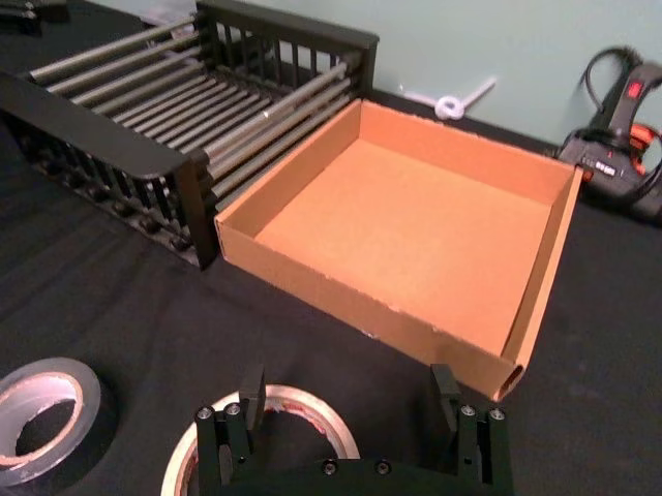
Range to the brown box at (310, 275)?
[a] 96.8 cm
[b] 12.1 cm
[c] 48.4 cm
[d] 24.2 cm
[d]
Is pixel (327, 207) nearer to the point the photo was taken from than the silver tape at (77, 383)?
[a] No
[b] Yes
[a]
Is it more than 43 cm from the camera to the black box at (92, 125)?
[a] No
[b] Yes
[a]
